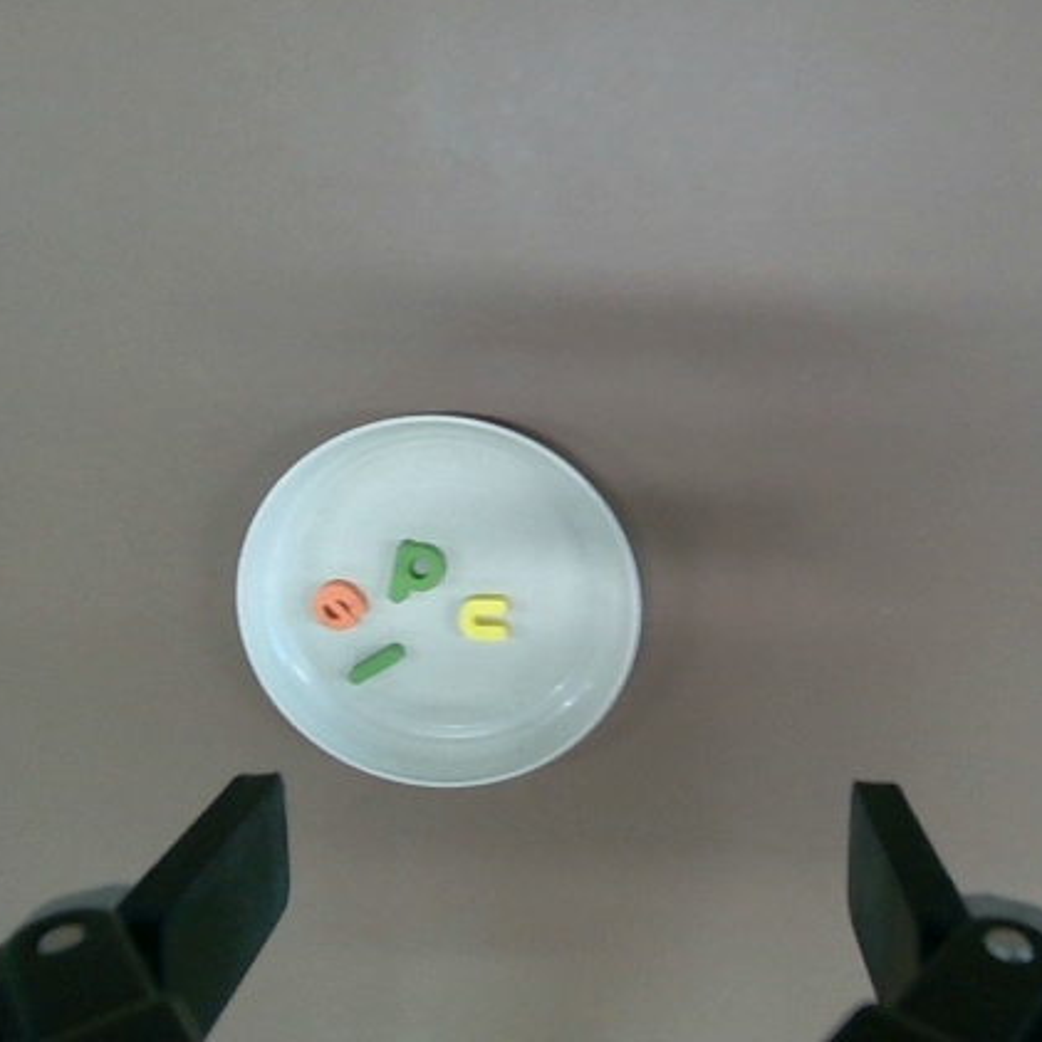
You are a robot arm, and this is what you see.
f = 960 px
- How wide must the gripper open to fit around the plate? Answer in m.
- Somewhere near 0.199 m.
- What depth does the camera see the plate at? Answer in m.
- It's about 0.485 m away.
